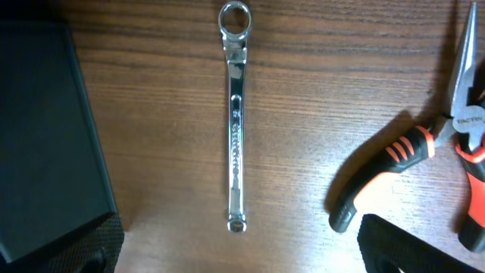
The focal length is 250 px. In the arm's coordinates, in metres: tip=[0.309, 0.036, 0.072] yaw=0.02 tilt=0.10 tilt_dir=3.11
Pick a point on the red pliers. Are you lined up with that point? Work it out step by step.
Red pliers: pixel (462, 118)
Where the gripper would land: (252, 136)
Error right in the picture ≈ 0.119 m
Error up in the picture ≈ 0.025 m
Picture right, in the arm's axes = (cos(yaw), sin(yaw)) = (cos(0.02), sin(0.02)) = (1.000, 0.020)
Picture up, in the arm's axes = (-sin(yaw), cos(yaw)) = (-0.020, 1.000)
Move = error right × picture right + error up × picture up = 0.119 × (1.000, 0.020) + 0.025 × (-0.020, 1.000) = (0.118, 0.027) m
Goal = tip + move = (0.309, 0.036) + (0.118, 0.027) = (0.427, 0.063) m
Length of the move = √(0.118² + 0.027²) = 0.121 m
Lined up (within 0.02 m)? 0.121 ≥ 0.02, so no
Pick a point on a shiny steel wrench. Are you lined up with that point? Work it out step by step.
Shiny steel wrench: pixel (235, 41)
Where the gripper would land: (252, 136)
Error right in the picture ≈ -0.010 m
Error up in the picture ≈ 0.062 m
Picture right, in the arm's axes = (cos(yaw), sin(yaw)) = (cos(0.02), sin(0.02)) = (1.000, 0.020)
Picture up, in the arm's axes = (-sin(yaw), cos(yaw)) = (-0.020, 1.000)
Move = error right × picture right + error up × picture up = -0.010 × (1.000, 0.020) + 0.062 × (-0.020, 1.000) = (-0.011, 0.062) m
Goal = tip + move = (0.309, 0.036) + (-0.011, 0.062) = (0.298, 0.098) m
Length of the move = √((-0.011)² + 0.062²) = 0.063 m
Lined up (within 0.02 m)? 0.063 ≥ 0.02, so no
